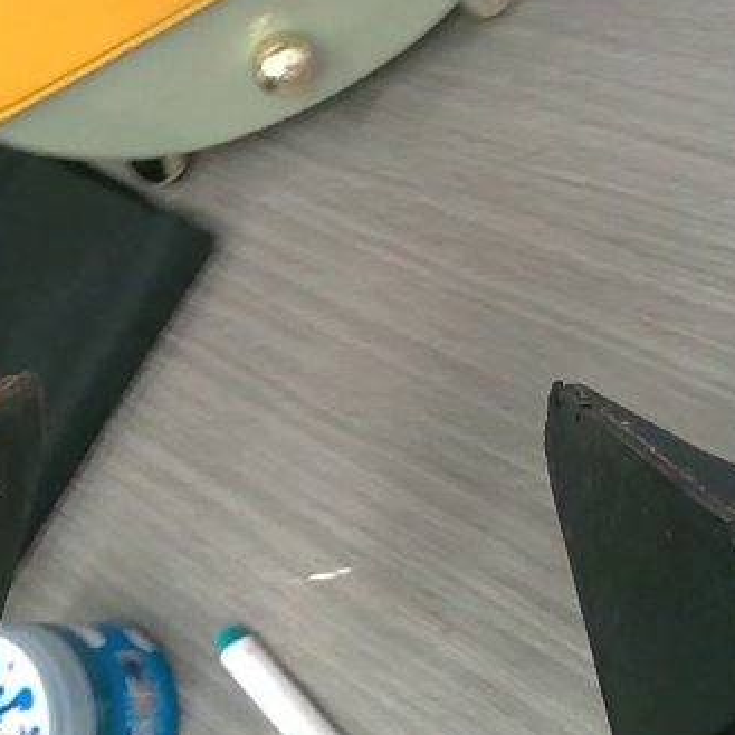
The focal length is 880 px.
> To slide the round blue-patterned tin @ (79, 704) toward the centre of the photo, which side of it should I push, right or left?
Left.
> To approach the round blue-patterned tin @ (79, 704), should a gripper at the image's centre head right or left in the picture?
Left.
